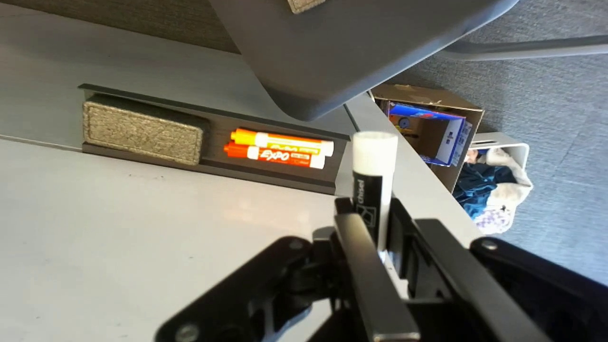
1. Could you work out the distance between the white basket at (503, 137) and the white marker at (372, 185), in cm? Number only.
146.5
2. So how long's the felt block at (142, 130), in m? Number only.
0.131
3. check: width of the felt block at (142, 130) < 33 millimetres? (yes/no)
No.
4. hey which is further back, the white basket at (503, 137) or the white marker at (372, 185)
white basket
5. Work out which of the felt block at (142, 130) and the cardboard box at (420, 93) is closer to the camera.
felt block
